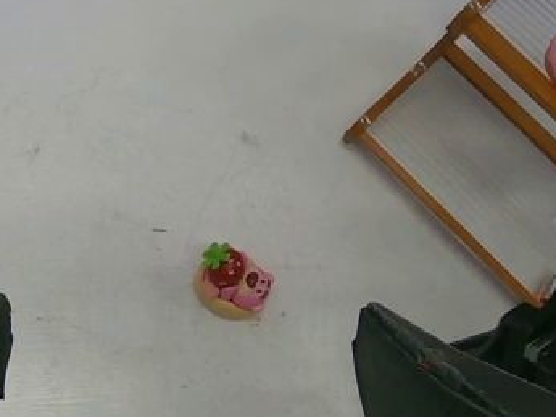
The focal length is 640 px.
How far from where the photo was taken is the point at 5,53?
0.545m

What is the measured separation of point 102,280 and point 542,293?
16.48 inches

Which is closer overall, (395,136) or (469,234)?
(469,234)

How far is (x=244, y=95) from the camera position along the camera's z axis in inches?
24.36

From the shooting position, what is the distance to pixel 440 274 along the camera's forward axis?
0.618 m

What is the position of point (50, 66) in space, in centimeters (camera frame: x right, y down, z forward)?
(-20.4, -12.8, 55.6)

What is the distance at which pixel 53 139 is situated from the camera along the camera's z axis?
0.530 meters

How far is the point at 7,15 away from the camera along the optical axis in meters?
0.560

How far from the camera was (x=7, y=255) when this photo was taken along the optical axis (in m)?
0.478

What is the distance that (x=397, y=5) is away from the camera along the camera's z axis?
0.742 metres

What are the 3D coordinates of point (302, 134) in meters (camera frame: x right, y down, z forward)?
(0.022, -0.071, 0.625)

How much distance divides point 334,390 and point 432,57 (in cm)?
33.1

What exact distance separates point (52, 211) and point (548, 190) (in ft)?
1.670

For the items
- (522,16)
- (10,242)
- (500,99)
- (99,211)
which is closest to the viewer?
(10,242)

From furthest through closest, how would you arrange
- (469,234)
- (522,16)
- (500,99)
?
(500,99), (469,234), (522,16)

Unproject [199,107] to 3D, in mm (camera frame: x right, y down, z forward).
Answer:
(-75, -95, 596)

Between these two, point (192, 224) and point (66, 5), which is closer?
point (192, 224)

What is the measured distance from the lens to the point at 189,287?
20.58 inches

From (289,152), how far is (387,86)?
0.148 m

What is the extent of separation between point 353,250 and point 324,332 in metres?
0.086

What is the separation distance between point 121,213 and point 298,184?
17.0 cm

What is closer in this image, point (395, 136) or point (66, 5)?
point (66, 5)

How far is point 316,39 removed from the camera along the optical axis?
680 mm
